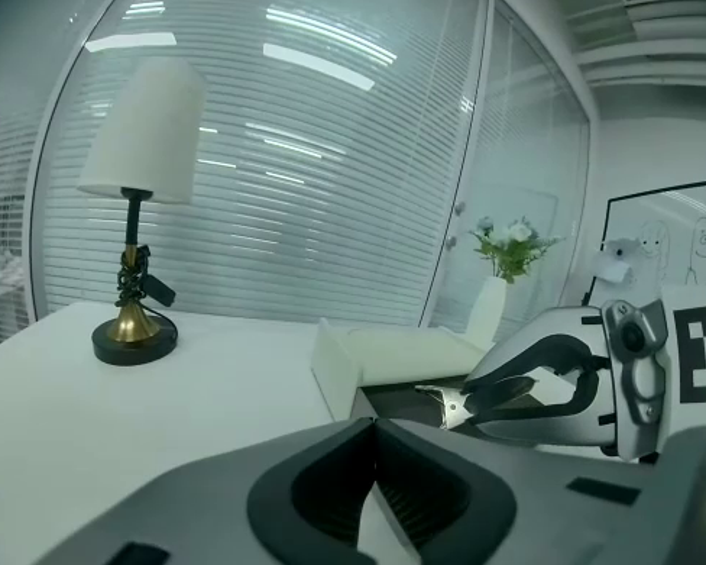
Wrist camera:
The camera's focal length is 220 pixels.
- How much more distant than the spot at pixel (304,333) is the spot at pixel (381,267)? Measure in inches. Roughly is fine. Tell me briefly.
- 5 inches behind.
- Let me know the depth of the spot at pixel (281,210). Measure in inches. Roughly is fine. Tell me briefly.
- I'd say 18 inches.
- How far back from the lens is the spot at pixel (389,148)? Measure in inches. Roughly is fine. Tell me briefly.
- Looks like 20 inches.
